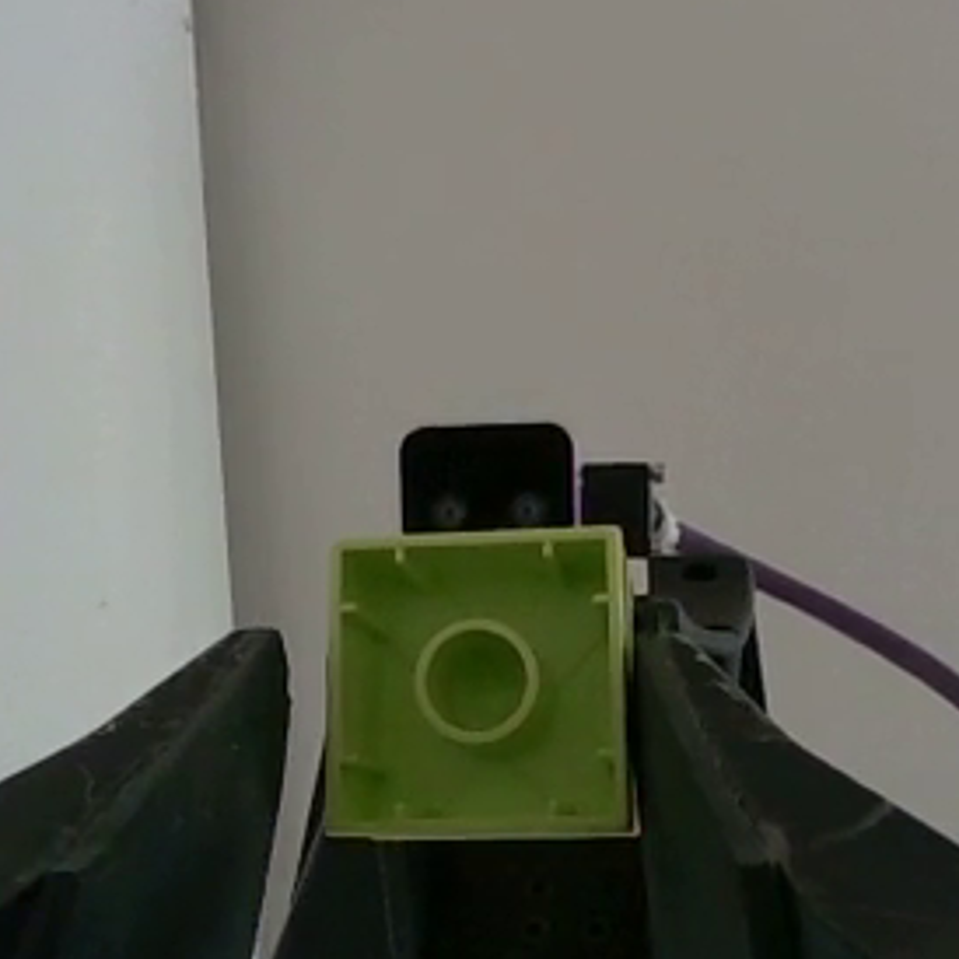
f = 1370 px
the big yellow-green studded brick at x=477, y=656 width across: 1.2 inches
